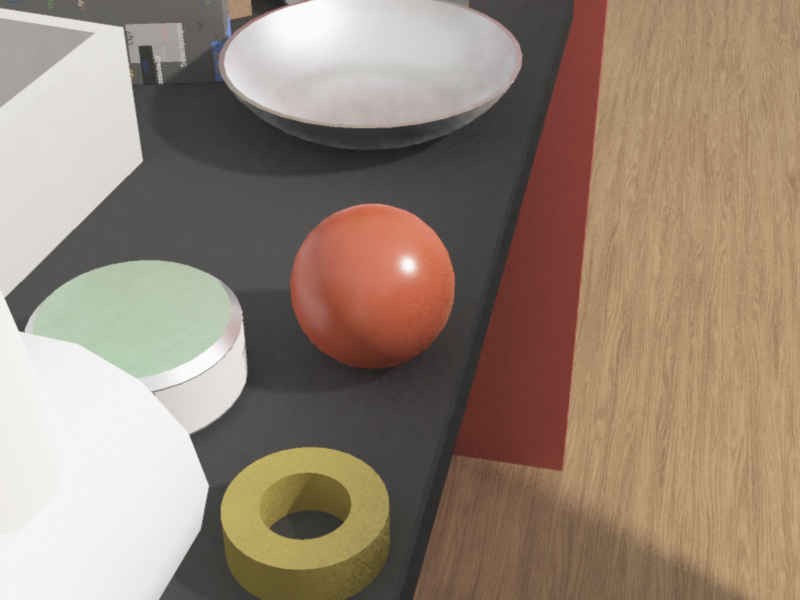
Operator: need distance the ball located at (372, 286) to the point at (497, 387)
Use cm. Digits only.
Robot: 89.0
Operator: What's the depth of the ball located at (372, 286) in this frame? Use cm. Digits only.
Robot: 48.6
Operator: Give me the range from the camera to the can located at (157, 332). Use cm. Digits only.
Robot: 49.3
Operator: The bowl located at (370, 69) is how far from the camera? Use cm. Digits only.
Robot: 74.0
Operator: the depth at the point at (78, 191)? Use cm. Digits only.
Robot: 61.3
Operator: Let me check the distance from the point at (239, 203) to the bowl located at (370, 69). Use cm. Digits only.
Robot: 15.1
